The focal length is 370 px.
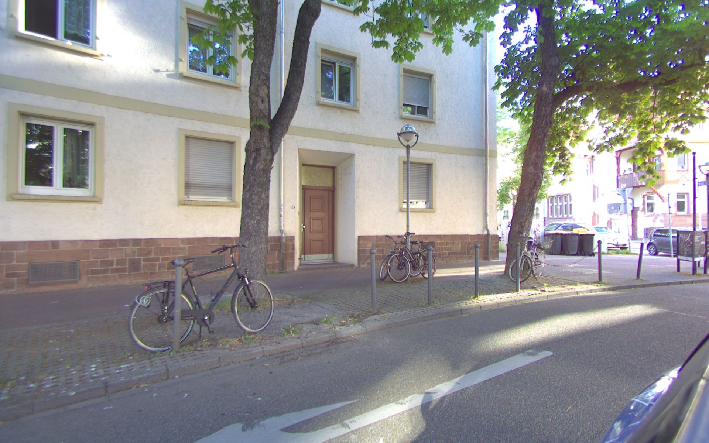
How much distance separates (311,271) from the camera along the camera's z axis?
10239 mm

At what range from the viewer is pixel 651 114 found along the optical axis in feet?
36.9

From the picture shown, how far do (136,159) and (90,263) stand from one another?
234 cm

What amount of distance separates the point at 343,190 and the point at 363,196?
0.67 metres

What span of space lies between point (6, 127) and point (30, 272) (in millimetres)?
2688

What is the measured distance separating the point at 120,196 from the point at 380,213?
714 centimetres

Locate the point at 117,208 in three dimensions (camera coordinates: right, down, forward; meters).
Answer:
(-5.11, -0.19, 8.05)

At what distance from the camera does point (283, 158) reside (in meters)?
10.2

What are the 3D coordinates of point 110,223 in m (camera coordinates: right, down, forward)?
(-5.19, 0.13, 7.96)

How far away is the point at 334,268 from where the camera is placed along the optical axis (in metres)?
10.7

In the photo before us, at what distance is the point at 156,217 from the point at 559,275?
1025 centimetres

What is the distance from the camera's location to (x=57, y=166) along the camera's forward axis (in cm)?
760

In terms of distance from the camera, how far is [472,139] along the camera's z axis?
13410 mm

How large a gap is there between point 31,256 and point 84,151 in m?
2.44

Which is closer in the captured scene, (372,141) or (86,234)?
(86,234)

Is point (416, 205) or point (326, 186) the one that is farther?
point (416, 205)

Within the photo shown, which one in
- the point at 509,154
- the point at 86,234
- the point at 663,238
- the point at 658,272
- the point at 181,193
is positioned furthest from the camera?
the point at 509,154

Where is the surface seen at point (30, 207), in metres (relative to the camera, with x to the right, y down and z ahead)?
(-6.24, -0.18, 7.17)

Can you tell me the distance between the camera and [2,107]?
691 centimetres

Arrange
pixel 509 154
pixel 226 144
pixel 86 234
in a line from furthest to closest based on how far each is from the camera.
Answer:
pixel 509 154 → pixel 226 144 → pixel 86 234

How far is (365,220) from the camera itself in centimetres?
1162

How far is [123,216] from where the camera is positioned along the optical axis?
26.6 ft

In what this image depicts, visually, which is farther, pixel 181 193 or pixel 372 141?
pixel 372 141
